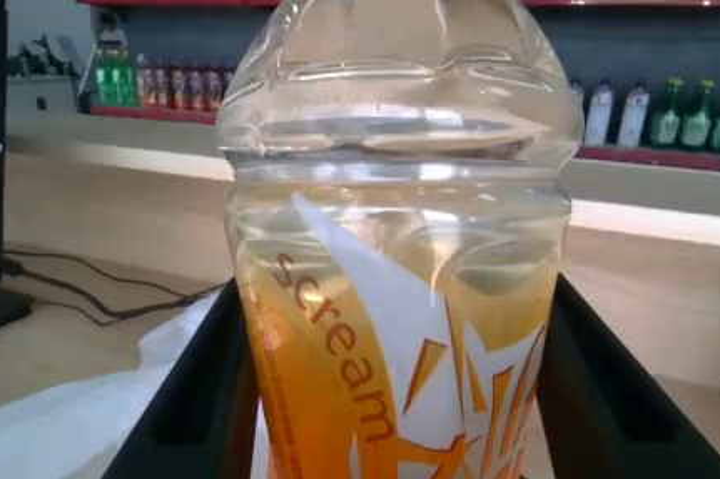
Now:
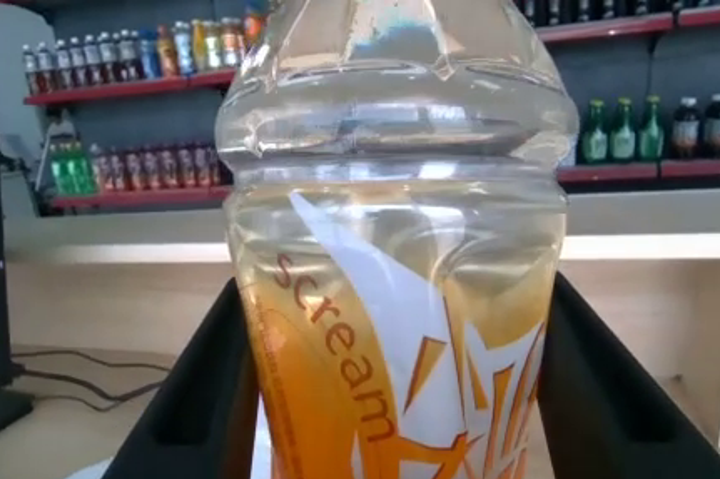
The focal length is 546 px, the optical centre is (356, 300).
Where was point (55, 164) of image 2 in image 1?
[100, 70]
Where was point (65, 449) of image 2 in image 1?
[56, 359]
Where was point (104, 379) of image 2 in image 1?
[107, 293]
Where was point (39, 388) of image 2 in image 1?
[38, 291]
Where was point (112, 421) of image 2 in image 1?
[111, 336]
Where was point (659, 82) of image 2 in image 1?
out of view
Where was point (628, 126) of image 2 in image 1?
[706, 111]
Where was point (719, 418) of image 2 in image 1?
out of view
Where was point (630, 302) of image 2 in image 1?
[694, 297]
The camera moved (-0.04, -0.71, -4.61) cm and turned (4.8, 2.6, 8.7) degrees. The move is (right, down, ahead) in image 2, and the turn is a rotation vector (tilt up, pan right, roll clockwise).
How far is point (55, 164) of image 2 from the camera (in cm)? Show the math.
Match in image 1: (100, 70)
Lens distortion: small
With the camera's turn undone = (100, 70) rotated by (-4.8, -2.6, -8.7) degrees = (48, 160)
Parallax in x = 48 - 55 = -7 px, too small to triangulate
Depth by eye: about 199.6 cm
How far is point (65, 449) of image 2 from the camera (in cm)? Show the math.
Match in image 1: (56, 359)
Lens distortion: small
With the camera's turn undone = (56, 359) rotated by (-4.8, -2.6, -8.7) degrees = (34, 457)
Parallax in x = 34 - 65 = -31 px
Pixels from centre = 34 - 356 = -322 px
Depth = (focal length * move right - pixels from centre * move ahead) / parallax = (546 * (-0.04) - (-322) * (-4.61)) / (-31) = (-21.84 - 1484.42) / (-31) = -1506.26 / (-31) = 48.6 cm
